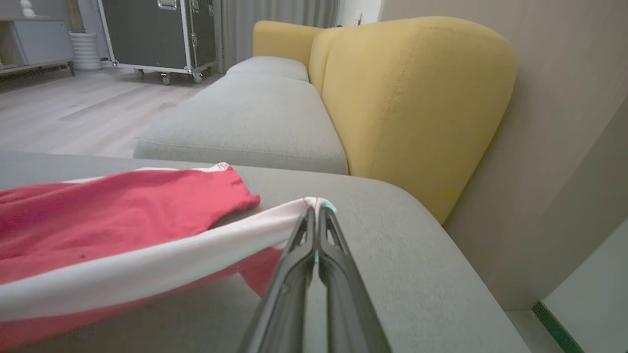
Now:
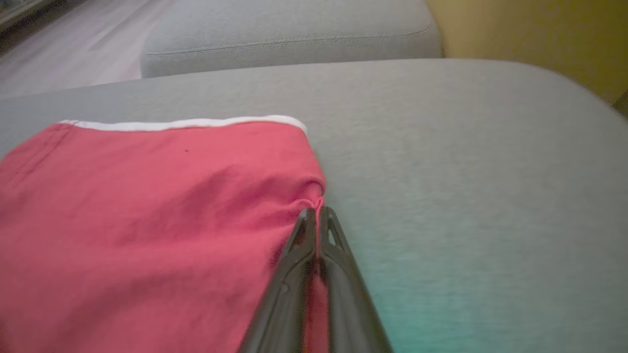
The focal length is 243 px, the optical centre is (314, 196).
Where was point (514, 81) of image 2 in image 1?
[369, 189]
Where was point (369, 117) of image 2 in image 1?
[292, 198]
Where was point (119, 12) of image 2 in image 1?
[98, 95]
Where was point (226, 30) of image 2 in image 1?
[210, 138]
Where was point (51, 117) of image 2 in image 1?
[81, 173]
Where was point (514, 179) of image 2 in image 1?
[354, 230]
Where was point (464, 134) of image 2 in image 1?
[337, 210]
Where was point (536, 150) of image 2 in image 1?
[368, 220]
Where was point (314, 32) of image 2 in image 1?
[269, 149]
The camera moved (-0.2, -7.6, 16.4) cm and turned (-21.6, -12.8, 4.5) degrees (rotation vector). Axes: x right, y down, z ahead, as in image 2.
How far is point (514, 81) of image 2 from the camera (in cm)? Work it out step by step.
Same point in image 1: (369, 189)
Lens distortion: too large to triangulate
Depth ~ 23.1 cm
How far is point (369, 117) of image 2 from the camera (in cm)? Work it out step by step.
Same point in image 1: (292, 198)
Lens distortion: small
With the camera's turn undone = (292, 198) rotated by (21.6, 12.8, -4.5) degrees = (344, 101)
Shift in x = 344 - 369 = -25 px
Pixels from centre = 344 - 314 = 30 px
Depth = (focal length * move right - pixels from centre * move ahead) / shift = (243 * (-0.2) - 30 * 16.4) / (-25) = (-48.6 - 492) / (-25) = -540.6 / (-25) = 21.6 cm
